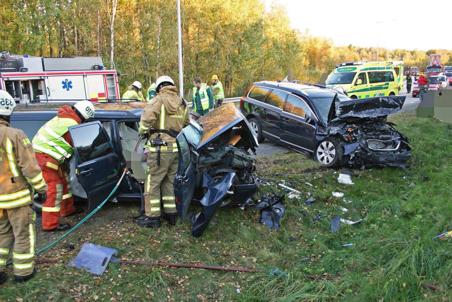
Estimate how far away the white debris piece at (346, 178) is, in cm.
628.5
